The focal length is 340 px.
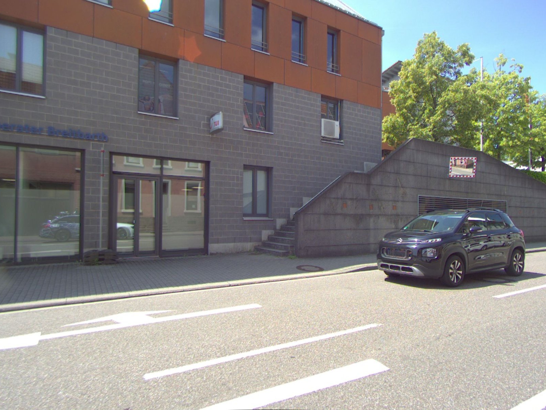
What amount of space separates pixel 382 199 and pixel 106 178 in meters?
9.19

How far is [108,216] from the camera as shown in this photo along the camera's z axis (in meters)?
9.63

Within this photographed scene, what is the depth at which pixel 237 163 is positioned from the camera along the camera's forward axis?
1152cm

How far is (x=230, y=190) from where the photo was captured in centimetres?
1139

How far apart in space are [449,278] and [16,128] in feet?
35.8

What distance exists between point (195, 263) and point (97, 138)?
431 centimetres

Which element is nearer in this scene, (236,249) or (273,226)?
(236,249)

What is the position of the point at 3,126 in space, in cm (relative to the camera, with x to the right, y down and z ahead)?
(-661, -184, 822)

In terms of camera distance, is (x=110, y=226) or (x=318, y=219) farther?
(x=318, y=219)

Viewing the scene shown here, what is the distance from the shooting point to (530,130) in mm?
21632

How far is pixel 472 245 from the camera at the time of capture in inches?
290

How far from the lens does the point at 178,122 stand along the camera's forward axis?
34.5ft

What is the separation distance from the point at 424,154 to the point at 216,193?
8549 millimetres

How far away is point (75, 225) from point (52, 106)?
3077 mm

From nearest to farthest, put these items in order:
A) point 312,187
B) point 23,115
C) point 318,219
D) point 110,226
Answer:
1. point 23,115
2. point 110,226
3. point 318,219
4. point 312,187

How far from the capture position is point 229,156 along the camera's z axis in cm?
1137

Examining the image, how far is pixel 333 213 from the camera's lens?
438 inches

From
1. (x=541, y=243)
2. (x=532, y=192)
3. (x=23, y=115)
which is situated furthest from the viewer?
(x=532, y=192)

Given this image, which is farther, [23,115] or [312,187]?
[312,187]

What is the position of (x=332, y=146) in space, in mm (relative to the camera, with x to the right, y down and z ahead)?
(2461, -2294, 13806)

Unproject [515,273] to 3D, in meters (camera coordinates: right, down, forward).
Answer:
(5.88, 1.59, 8.15)

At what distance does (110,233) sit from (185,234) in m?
2.17

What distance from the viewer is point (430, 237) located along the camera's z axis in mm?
7378
